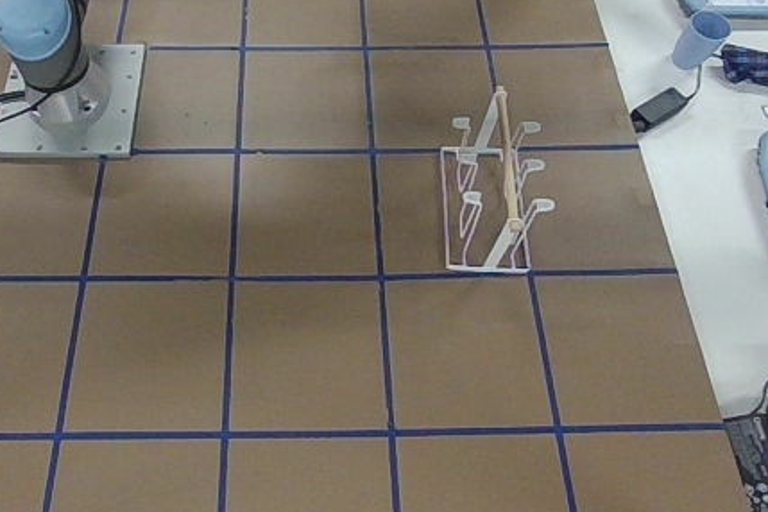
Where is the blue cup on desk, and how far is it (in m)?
(704, 33), 1.302 m
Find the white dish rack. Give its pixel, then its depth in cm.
(491, 217), 110.7 cm
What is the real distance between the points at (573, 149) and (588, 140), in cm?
3.1
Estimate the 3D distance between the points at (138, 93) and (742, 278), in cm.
111.7
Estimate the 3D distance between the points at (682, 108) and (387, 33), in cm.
60.3
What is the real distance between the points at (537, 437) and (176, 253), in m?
0.612
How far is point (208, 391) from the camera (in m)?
0.976
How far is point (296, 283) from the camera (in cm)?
105.6
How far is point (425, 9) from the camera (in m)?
1.347
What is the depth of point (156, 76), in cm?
126.5
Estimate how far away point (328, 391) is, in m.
0.974
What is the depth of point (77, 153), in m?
1.177
